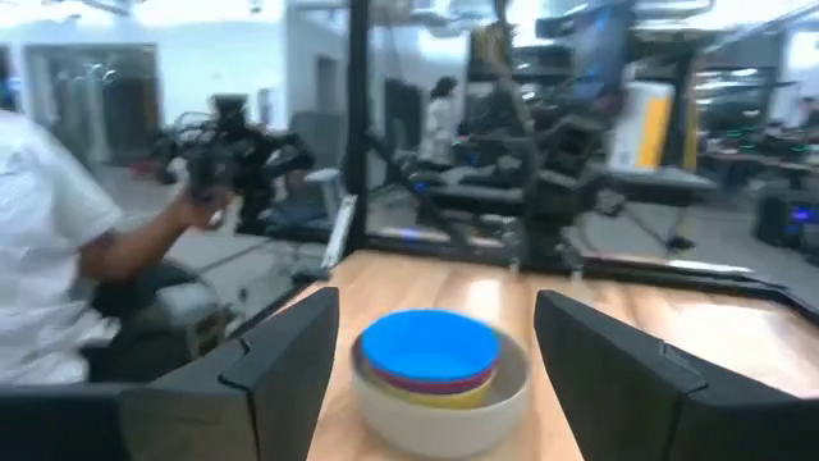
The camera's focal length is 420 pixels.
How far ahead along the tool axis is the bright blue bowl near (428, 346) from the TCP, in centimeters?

23.6

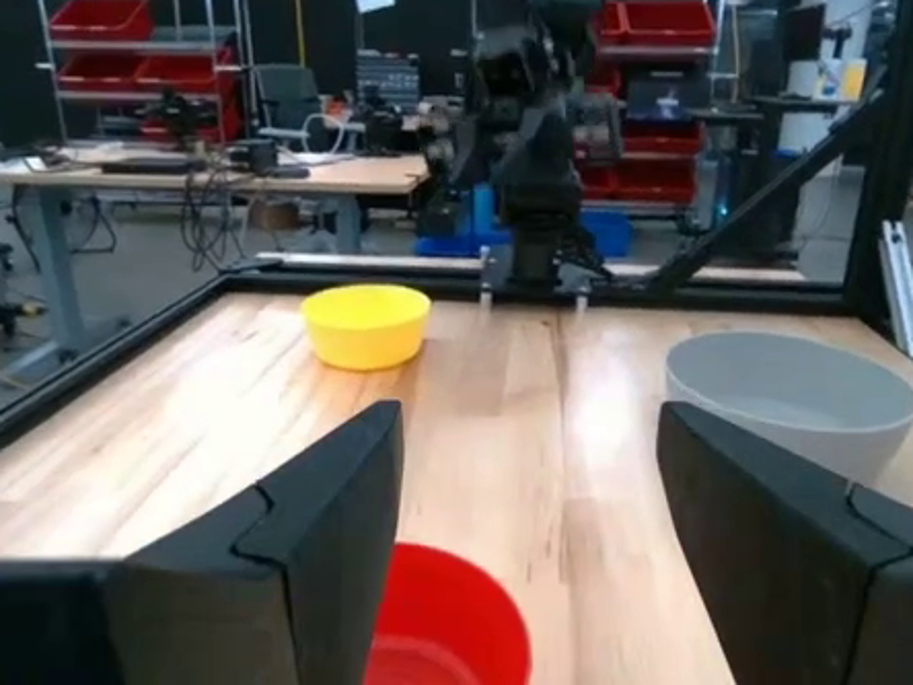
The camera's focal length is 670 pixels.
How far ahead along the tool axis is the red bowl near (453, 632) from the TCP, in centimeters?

14.1

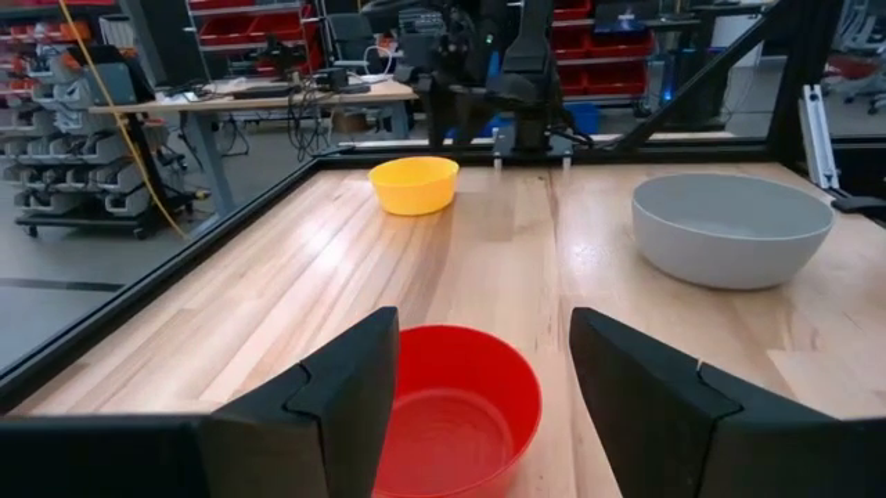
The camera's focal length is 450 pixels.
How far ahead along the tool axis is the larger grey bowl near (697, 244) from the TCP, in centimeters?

25.7

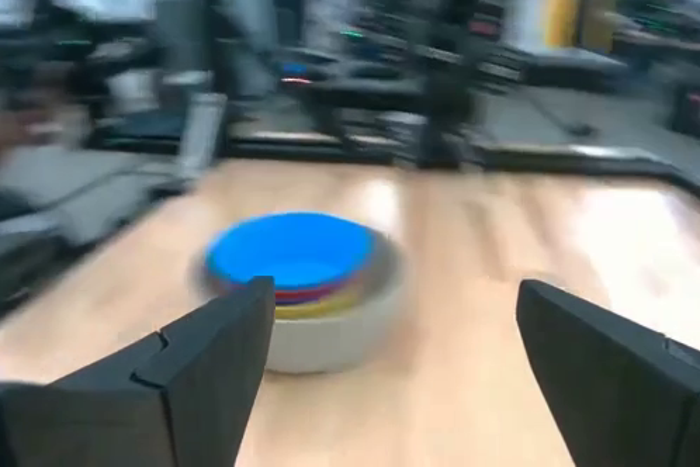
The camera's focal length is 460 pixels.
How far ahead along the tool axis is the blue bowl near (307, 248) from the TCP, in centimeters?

24.9

